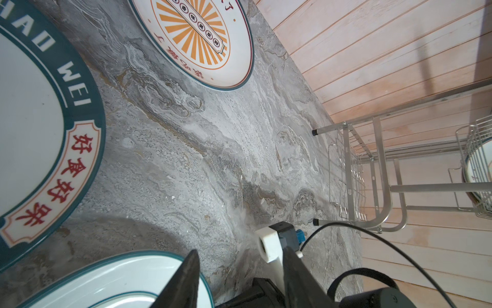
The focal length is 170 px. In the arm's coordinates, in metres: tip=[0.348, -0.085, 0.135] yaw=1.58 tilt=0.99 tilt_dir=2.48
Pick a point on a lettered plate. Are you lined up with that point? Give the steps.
Lettered plate: pixel (52, 111)
Spot straight below the gripper: (158, 234)
Error right in the picture ~ -0.093 m
Error up in the picture ~ 0.094 m
Picture right, in the arm's axes = (cos(yaw), sin(yaw)) = (cos(1.58), sin(1.58)) = (-0.009, 1.000)
Picture up, in the arm's axes = (-sin(yaw), cos(yaw)) = (-1.000, -0.009)
Move = error right * picture right + error up * picture up = -0.093 * (-0.009, 1.000) + 0.094 * (-1.000, -0.009) = (-0.093, -0.094) m
Goal = tip + move = (0.348, -0.085) + (-0.093, -0.094) = (0.255, -0.179) m
Length of the move = sqrt((-0.093)**2 + (-0.094)**2) = 0.132 m
Lined up (within 0.02 m)? 0.132 >= 0.02, so no
